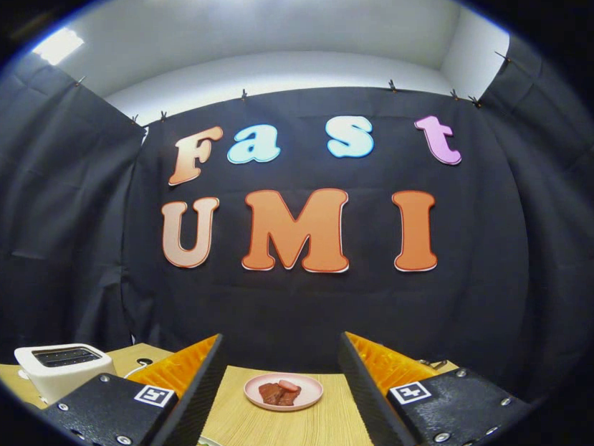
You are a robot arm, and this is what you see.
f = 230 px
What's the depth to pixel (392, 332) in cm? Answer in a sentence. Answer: Pixel (392, 332) sits about 64.2 cm away.
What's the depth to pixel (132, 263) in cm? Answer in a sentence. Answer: Pixel (132, 263) sits about 95.0 cm away.
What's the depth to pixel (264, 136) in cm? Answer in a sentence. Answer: Pixel (264, 136) sits about 91.7 cm away.
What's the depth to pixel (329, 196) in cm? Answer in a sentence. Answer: Pixel (329, 196) sits about 78.9 cm away.
